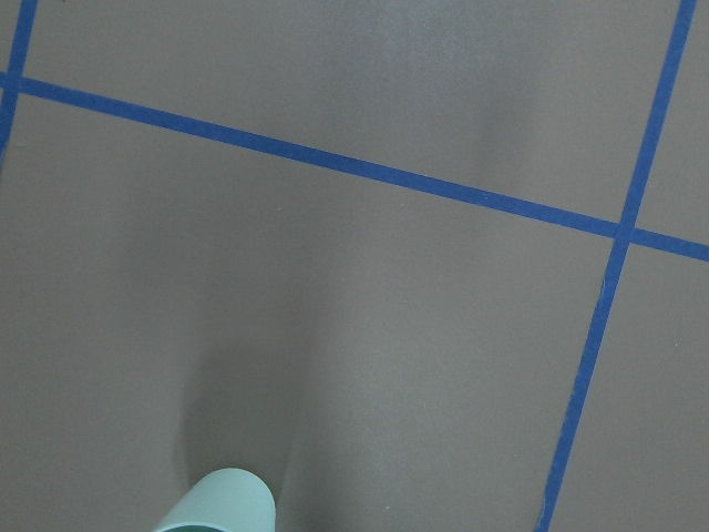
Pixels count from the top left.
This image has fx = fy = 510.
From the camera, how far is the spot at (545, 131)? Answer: roughly 325 mm
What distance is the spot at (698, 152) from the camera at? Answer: roughly 325 mm
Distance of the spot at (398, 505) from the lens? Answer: roughly 341 mm
